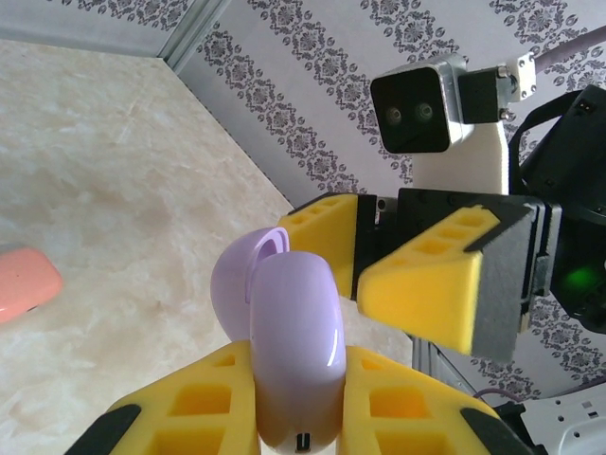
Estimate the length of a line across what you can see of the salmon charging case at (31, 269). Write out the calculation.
True span ≈ 4.6 cm
Endpoints: (31, 248), (31, 309)
Apparent span = 309 - 248 = 61 px
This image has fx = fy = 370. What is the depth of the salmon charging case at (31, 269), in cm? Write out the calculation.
Depth = focal length × true span / apparent span = 370 × 4.6 / 61 = 27.9 cm
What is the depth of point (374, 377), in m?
0.073
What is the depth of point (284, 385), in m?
0.070
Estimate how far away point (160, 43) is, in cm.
68.4
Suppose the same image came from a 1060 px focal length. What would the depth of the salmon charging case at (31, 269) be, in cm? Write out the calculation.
Depth = focal length × true span / apparent span = 1060 × 4.6 / 61 = 79.9 cm
